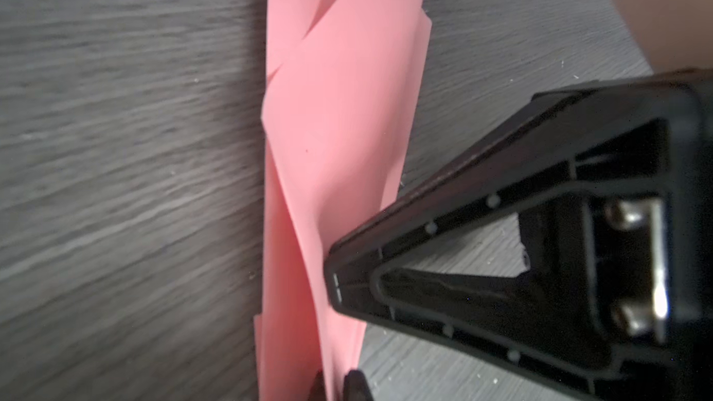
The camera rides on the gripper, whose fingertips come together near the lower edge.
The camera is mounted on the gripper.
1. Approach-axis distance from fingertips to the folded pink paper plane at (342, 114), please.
50 millimeters
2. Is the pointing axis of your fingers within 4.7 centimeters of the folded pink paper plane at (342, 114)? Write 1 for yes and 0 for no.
0
